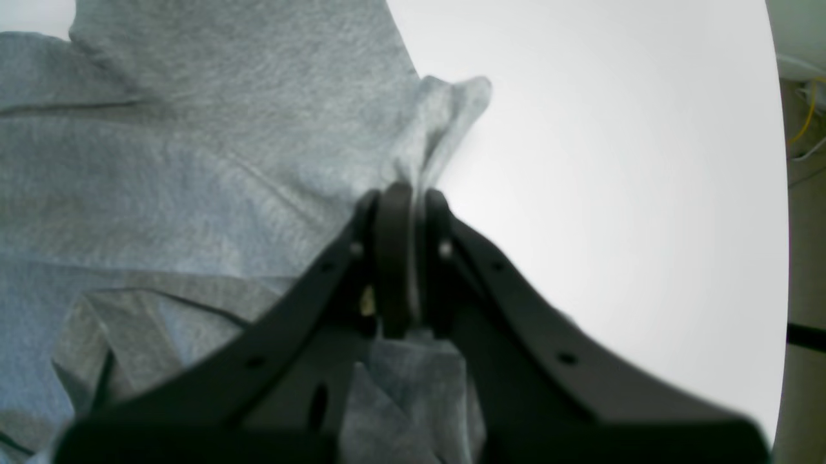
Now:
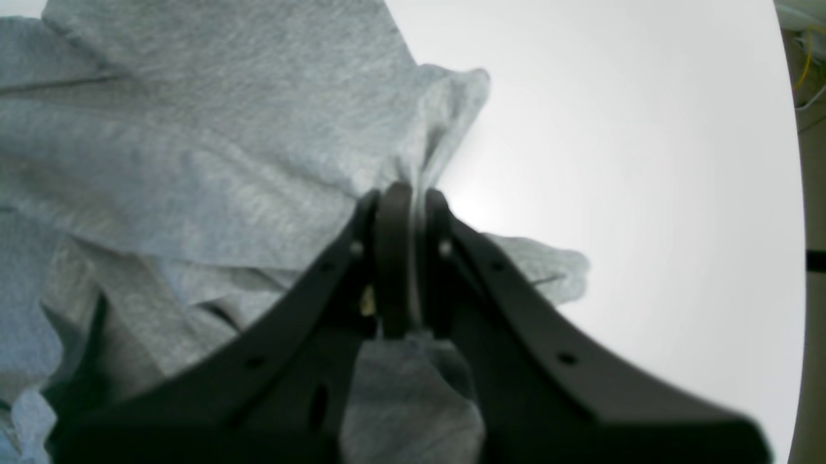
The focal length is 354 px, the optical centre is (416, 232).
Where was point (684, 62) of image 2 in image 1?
[676, 159]
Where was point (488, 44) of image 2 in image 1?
[494, 132]
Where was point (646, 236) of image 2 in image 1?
[635, 321]
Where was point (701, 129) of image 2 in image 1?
[689, 222]
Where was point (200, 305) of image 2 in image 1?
hidden
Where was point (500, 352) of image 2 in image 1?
on the gripper
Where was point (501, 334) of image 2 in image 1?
on the gripper
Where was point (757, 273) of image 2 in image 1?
[737, 360]
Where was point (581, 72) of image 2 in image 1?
[580, 163]
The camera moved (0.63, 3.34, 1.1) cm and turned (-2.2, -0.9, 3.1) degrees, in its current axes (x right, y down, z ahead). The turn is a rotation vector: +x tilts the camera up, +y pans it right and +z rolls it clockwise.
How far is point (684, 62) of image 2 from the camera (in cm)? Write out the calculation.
Match in image 1: (676, 159)
Lens distortion: small
With the camera's turn undone = (676, 159) rotated by (2.2, 0.9, -3.1) degrees = (682, 129)
Parallax in y = 129 - 62 = 67 px
Pixels from centre = 129 - 232 = -103 px
Depth = (focal length · move down - pixels from centre · move ahead) / parallax = (354 · 3.34 - (-103) · 1.1) / 67 = (1182.36 - (-113.3)) / 67 = 1295.66 / 67 = 19.3 cm
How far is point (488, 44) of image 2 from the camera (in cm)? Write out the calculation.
Match in image 1: (494, 132)
Lens distortion: small
With the camera's turn undone = (494, 132) rotated by (2.2, 0.9, -3.1) degrees = (495, 112)
Parallax in y = 112 - 44 = 68 px
Pixels from centre = 112 - 232 = -120 px
Depth = (focal length · move down - pixels from centre · move ahead) / parallax = (354 · 3.34 - (-120) · 1.1) / 68 = (1182.36 - (-132)) / 68 = 1314.36 / 68 = 19.3 cm
